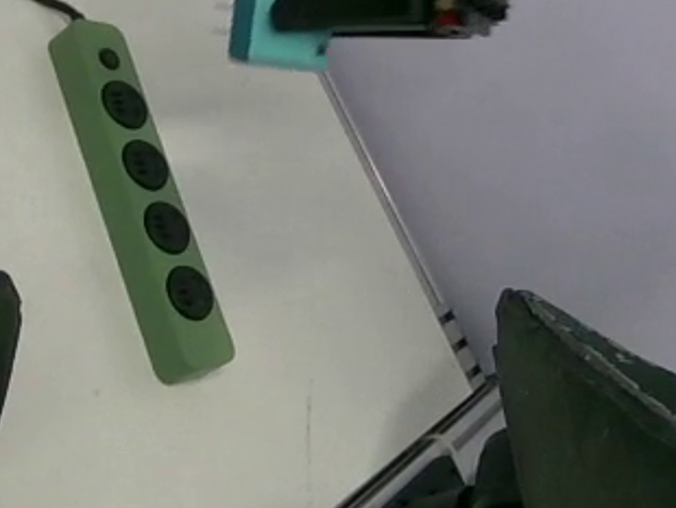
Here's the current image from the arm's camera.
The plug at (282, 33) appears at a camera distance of 40.7 cm.
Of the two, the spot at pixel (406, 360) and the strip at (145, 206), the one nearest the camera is the strip at (145, 206).
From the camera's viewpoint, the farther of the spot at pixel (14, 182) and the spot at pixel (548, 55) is the spot at pixel (548, 55).
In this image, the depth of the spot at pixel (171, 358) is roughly 51.8 cm.
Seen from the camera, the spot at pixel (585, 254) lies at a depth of 82.5 cm.
